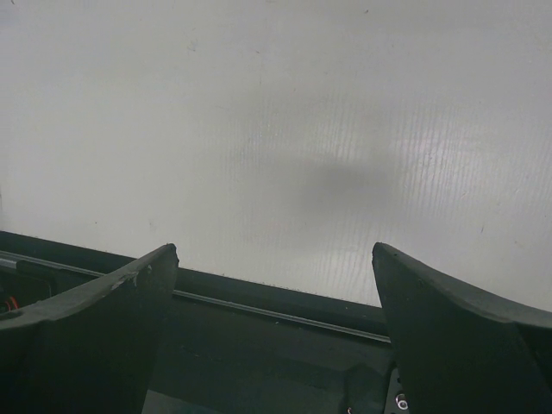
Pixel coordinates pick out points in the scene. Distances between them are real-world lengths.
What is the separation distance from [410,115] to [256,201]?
15.9cm

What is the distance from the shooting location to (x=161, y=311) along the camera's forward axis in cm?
12.9

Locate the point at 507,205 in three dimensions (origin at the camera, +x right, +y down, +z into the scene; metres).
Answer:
(0.191, -0.005, 0.276)

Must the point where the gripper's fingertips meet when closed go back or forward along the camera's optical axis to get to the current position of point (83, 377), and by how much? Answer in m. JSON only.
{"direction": "back", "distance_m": 0.071}

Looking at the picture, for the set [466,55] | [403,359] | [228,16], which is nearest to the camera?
[403,359]

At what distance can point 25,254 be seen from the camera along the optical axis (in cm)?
43.1

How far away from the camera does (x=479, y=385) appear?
7.2 centimetres

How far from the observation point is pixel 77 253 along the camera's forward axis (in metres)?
0.407

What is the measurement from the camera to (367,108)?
292 millimetres

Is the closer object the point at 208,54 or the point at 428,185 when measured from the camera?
the point at 428,185

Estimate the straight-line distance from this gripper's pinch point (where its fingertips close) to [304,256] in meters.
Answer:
0.185

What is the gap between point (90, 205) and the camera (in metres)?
0.390

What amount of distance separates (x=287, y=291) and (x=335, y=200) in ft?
0.348

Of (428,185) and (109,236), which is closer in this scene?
(428,185)

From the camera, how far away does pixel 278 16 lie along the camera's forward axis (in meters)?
0.298

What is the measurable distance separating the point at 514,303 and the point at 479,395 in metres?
0.026

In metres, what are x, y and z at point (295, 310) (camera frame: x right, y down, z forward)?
(0.019, 0.100, 0.343)

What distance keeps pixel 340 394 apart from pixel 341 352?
4.7cm

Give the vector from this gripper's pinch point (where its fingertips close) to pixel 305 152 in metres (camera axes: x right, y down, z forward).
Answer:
(0.028, -0.073, 0.163)

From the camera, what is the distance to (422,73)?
276mm

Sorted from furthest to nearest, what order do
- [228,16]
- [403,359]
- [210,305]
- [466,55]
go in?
[210,305] → [228,16] → [466,55] → [403,359]

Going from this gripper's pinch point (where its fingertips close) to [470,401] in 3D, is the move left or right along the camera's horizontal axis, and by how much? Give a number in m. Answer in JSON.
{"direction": "right", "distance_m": 0.046}

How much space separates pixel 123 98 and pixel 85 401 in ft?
1.119

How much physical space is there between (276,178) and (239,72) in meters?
0.106

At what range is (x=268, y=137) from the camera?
12.59 inches

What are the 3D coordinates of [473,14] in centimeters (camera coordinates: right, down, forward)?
(15.3, -15.4, 25.9)
